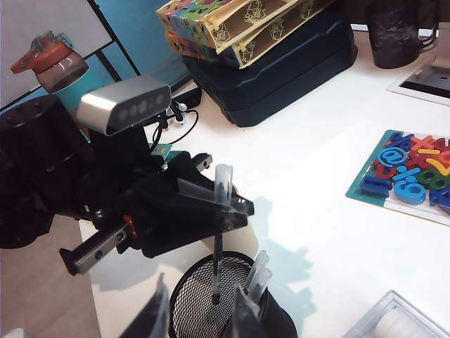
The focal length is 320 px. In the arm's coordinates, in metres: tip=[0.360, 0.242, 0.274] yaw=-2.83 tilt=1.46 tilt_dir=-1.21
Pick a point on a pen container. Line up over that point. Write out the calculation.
Pen container: pixel (195, 318)
Going straight down, the gripper lands: below the picture
Error right in the picture ≈ -0.098 m
Error up in the picture ≈ 0.093 m
Picture right, in the arm's axes = (cos(yaw), sin(yaw)) = (cos(-2.83), sin(-2.83)) = (-0.952, -0.307)
Picture up, in the arm's axes = (-sin(yaw), cos(yaw)) = (0.307, -0.952)
Move = error right × picture right + error up × picture up = -0.098 × (-0.952, -0.307) + 0.093 × (0.307, -0.952) = (0.122, -0.058) m
Goal = tip + move = (0.360, 0.242) + (0.122, -0.058) = (0.482, 0.184) m
Distance to move = √(0.122² + (-0.058)²) = 0.135 m
Already lined up (within 0.02 m)? 0.135 ≥ 0.02, so no
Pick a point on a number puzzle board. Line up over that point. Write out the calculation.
Number puzzle board: pixel (403, 177)
Going straight down, the gripper lands: below the picture
Error right in the picture ≈ 0.133 m
Error up in the picture ≈ 0.238 m
Picture right, in the arm's axes = (cos(yaw), sin(yaw)) = (cos(-2.83), sin(-2.83)) = (-0.952, -0.307)
Picture up, in the arm's axes = (-sin(yaw), cos(yaw)) = (0.307, -0.952)
Move = error right × picture right + error up × picture up = 0.133 × (-0.952, -0.307) + 0.238 × (0.307, -0.952) = (-0.054, -0.267) m
Goal = tip + move = (0.360, 0.242) + (-0.054, -0.267) = (0.306, -0.025) m
Distance to move = √((-0.054)² + (-0.267)²) = 0.272 m
Already lined up (within 0.02 m)? 0.272 ≥ 0.02, so no
